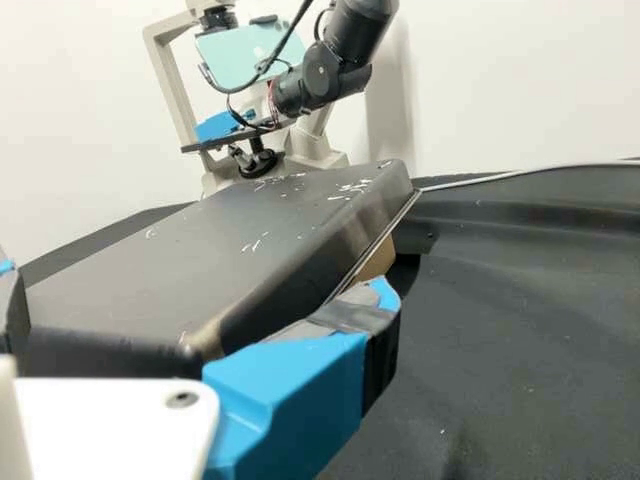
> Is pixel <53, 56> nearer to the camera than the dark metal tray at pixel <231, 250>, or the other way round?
dark metal tray at pixel <231, 250>
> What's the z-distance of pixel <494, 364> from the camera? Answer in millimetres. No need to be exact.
316
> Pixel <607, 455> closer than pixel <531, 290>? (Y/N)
Y
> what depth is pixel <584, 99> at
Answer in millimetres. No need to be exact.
643
